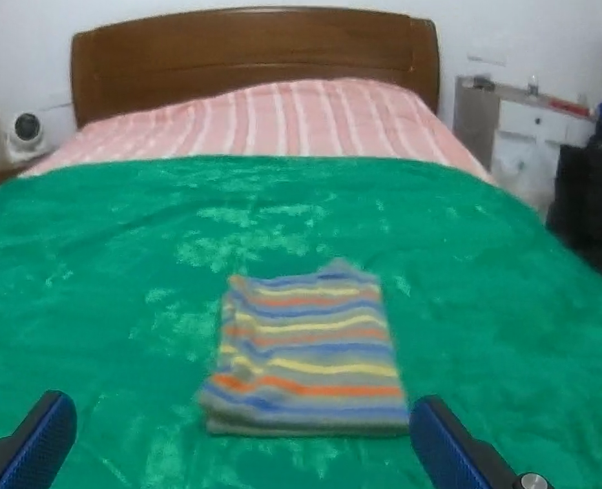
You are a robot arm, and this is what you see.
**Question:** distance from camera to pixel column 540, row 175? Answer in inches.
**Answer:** About 63.9 inches

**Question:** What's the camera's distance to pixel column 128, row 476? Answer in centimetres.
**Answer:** About 26.0 centimetres

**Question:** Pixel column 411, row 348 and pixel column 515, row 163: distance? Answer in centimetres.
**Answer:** About 153.4 centimetres

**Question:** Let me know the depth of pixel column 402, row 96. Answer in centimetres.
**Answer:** About 162.3 centimetres

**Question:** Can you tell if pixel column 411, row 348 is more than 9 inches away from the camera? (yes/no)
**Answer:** Yes

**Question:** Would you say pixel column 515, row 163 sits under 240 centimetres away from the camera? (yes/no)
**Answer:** Yes

